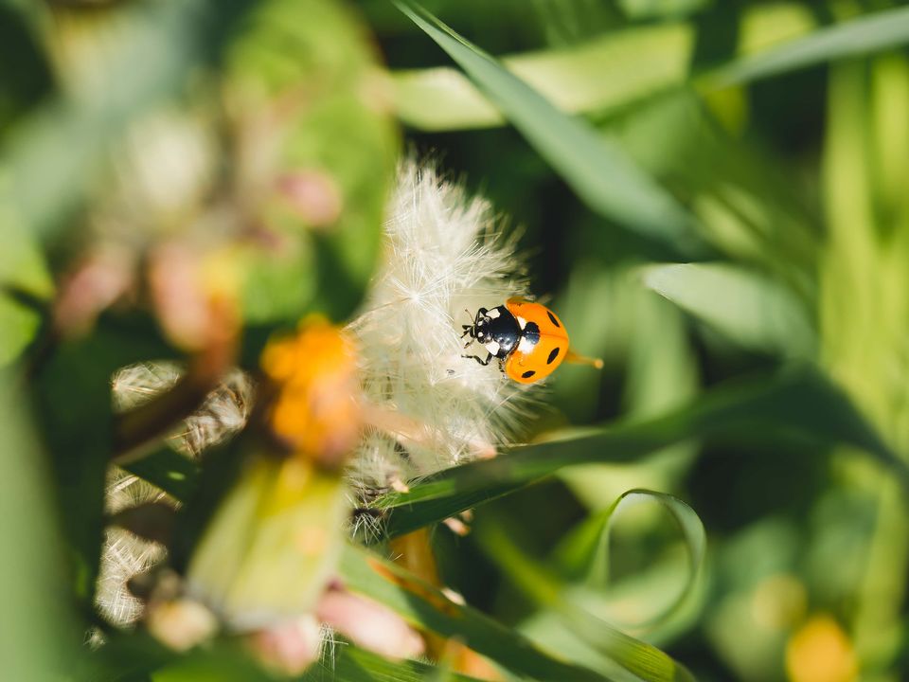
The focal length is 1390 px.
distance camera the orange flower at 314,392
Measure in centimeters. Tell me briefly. 9.2 cm.
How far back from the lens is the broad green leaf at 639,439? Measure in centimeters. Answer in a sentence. The depth is 8.4 cm.
